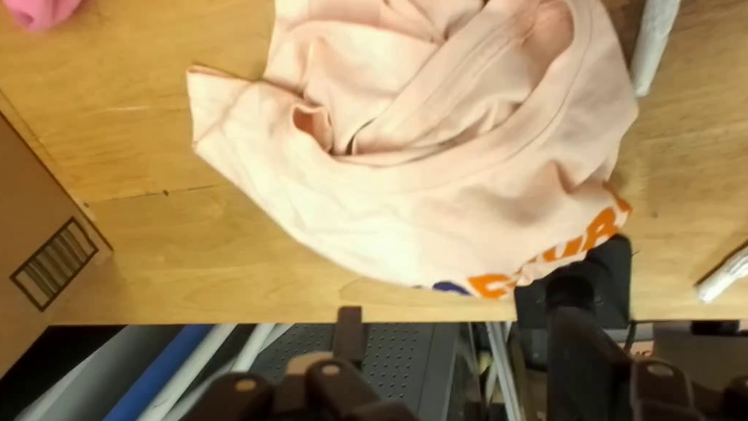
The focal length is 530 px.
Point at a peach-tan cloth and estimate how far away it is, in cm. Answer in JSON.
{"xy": [417, 139], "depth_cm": 27.6}
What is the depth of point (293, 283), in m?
0.461
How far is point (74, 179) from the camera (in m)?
0.443
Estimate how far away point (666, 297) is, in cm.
36.5
